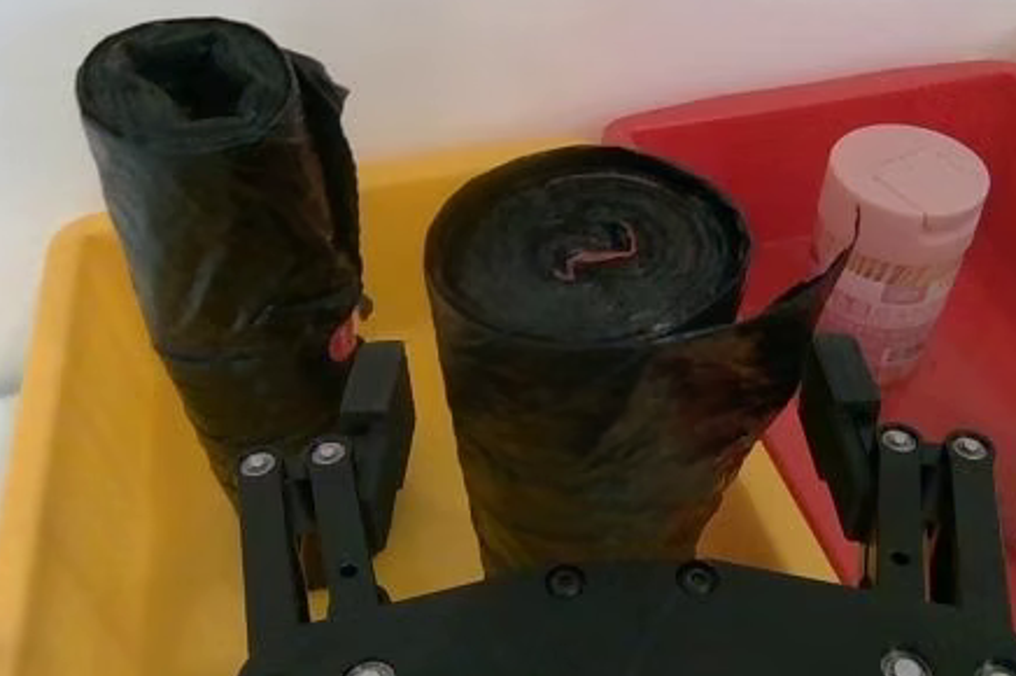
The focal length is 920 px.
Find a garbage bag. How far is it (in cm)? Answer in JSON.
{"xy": [611, 392], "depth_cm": 12.7}
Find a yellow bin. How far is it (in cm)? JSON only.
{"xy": [108, 649], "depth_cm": 24.6}
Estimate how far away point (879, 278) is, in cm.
30.8
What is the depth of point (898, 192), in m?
0.297
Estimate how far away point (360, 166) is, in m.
0.317
